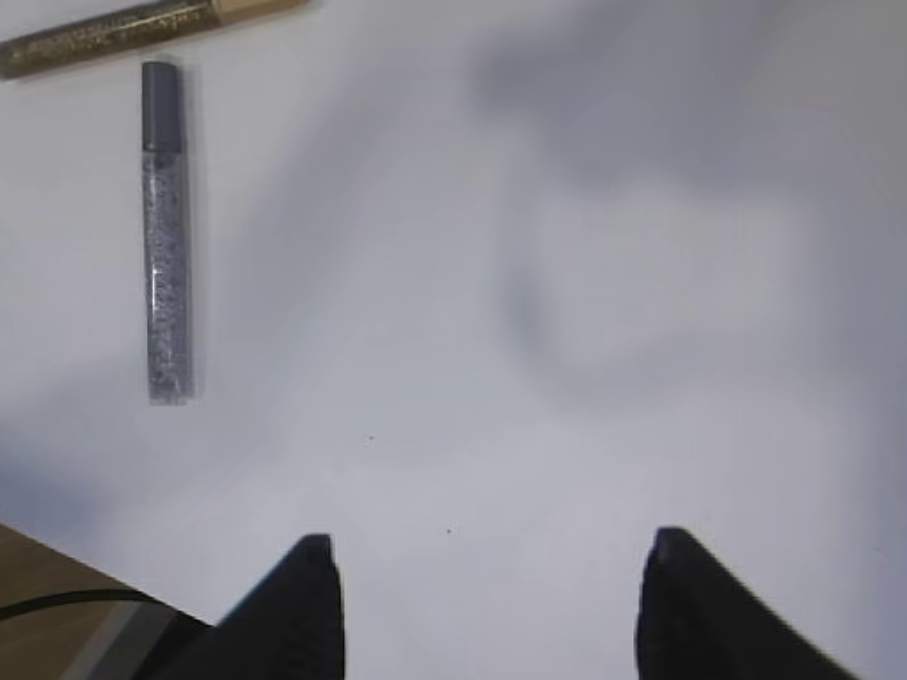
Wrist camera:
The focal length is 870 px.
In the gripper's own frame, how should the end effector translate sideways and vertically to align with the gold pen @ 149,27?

12 centimetres to the left, 6 centimetres up

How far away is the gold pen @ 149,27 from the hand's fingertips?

around 29 centimetres

